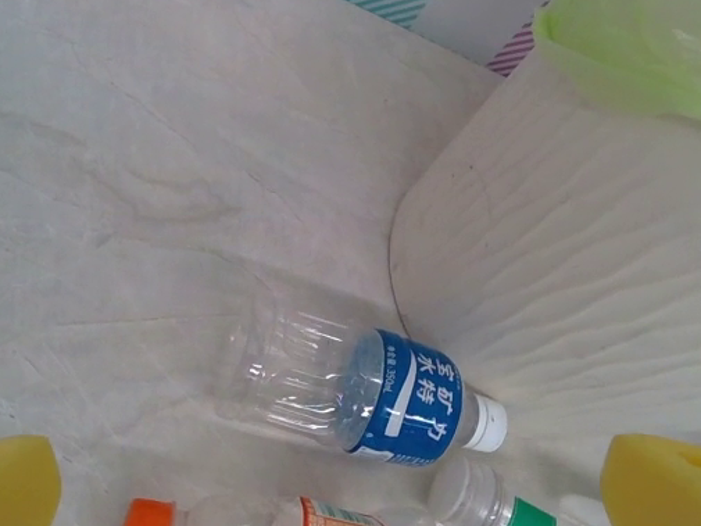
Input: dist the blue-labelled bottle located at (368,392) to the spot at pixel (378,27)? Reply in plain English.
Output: The actual distance between the blue-labelled bottle located at (368,392) and the spot at pixel (378,27) is close to 13.2 in.
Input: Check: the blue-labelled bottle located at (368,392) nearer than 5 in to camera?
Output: Nope.
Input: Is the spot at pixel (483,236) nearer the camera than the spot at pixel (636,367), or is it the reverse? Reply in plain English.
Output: Between the spot at pixel (636,367) and the spot at pixel (483,236), the nearer to the camera turns out to be the spot at pixel (636,367).
